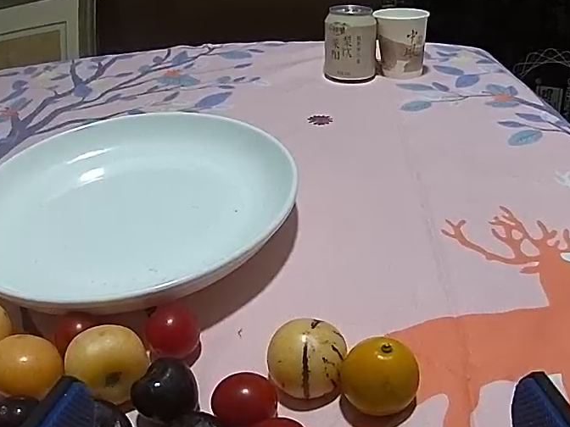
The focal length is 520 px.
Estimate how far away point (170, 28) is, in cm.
139.9
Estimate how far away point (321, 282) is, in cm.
32.4
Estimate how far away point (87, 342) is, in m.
0.23
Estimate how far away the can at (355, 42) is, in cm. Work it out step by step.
Physical span: about 6.3 cm
Endpoints: (324, 42), (375, 43)
Span in pixels = sqrt((375 - 324)^2 + (43 - 42)^2) = 51 px
Depth = focal length * physical span / span in pixels = 520 * 6.3 / 51 = 64.2 cm
